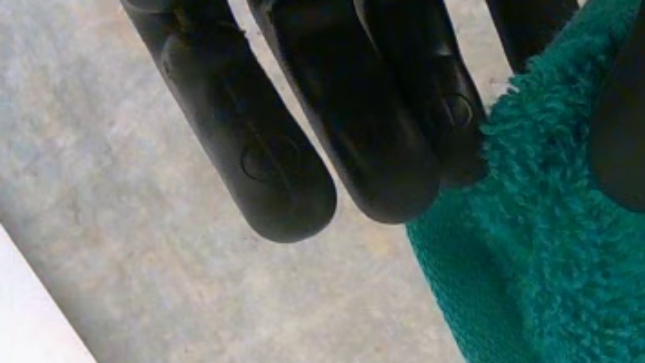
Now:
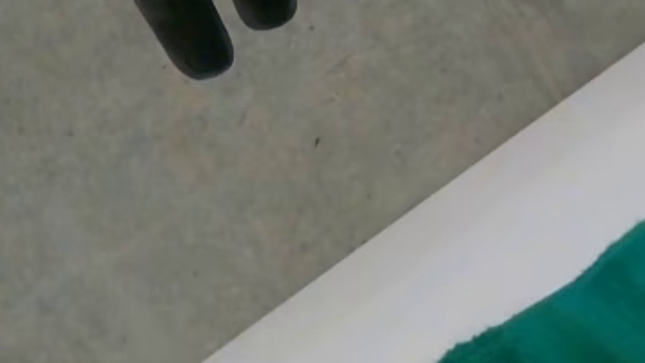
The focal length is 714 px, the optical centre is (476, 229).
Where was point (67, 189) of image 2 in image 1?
[268, 255]
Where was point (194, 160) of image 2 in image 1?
[388, 235]
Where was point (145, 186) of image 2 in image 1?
[340, 257]
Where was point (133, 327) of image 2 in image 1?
out of view
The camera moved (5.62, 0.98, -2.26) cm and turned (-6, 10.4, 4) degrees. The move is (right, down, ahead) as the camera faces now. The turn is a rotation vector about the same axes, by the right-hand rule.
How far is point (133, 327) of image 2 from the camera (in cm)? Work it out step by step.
In image 1: out of view, so can't triangulate
Depth by eye ~ 62.3 cm
